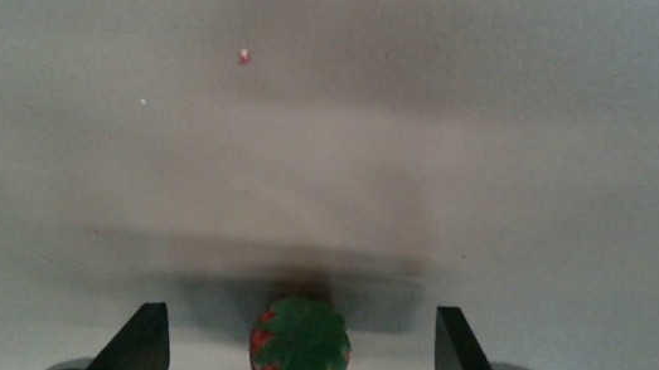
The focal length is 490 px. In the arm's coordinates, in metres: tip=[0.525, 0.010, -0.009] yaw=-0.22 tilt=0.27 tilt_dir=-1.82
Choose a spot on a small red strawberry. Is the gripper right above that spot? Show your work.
Small red strawberry: at (300, 347)
Going straight down, the gripper lands at: (306, 318)
Offset right in the image ≈ 0.000 m
Offset up in the image ≈ 0.012 m, after correcting for the viewing angle (in raw pixels, the point is below the landing spot)
Image right, in the arm's axes = (cos(yaw), sin(yaw)) = (cos(-0.22), sin(-0.22)) = (0.976, -0.218)
Image up, in the arm's axes = (-sin(yaw), cos(yaw)) = (0.218, 0.976)
Move = offset right × image right + offset up × image up = 0.000 × (0.976, -0.218) + 0.012 × (0.218, 0.976) = (0.003, 0.012) m
Goal = tip + move = (0.525, 0.010) + (0.003, 0.012) = (0.528, 0.022) m
Length of the move = √(0.003² + 0.012²) = 0.012 m
Lined up (within 0.02 m)? 0.012 < 0.02, so yes
